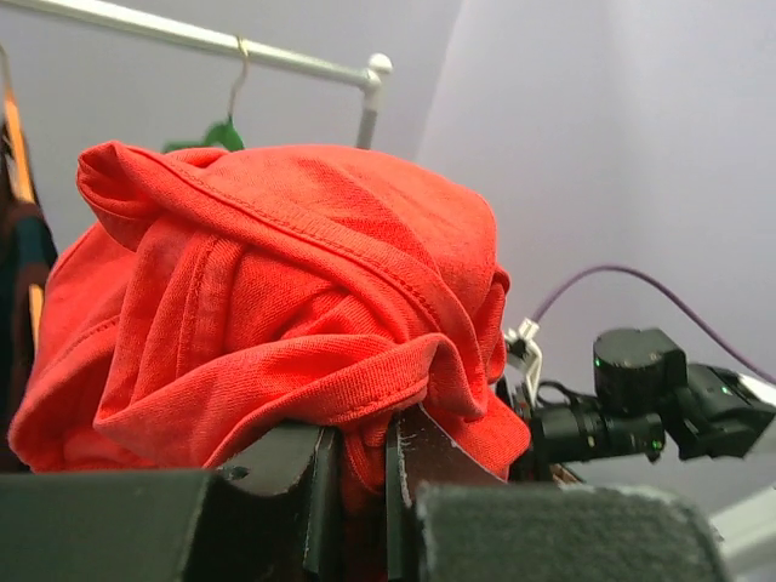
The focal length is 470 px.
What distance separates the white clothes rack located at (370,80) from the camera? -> The distance from the camera to the white clothes rack located at (370,80) is 589mm.
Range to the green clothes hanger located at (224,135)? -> The camera sees the green clothes hanger located at (224,135) at a depth of 490mm.
